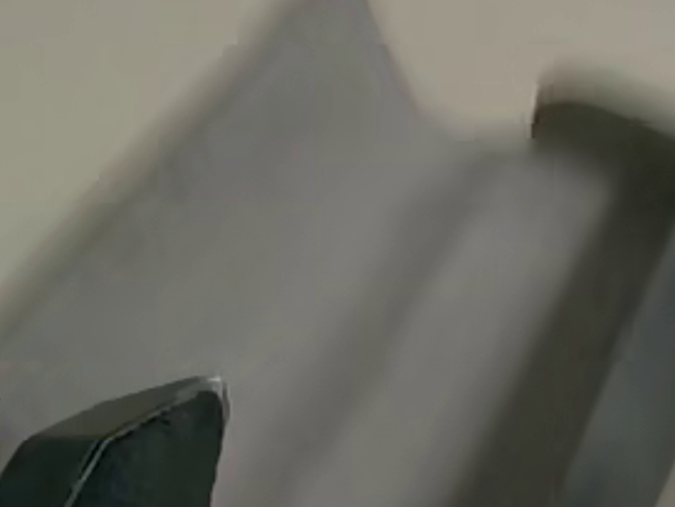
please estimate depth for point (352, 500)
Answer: 18.2 centimeters
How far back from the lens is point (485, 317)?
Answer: 20.6 centimeters
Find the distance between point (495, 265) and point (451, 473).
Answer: 5.2 centimeters
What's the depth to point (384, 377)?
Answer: 20.0 centimeters
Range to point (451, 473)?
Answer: 18.2 centimeters
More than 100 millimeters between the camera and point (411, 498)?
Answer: yep
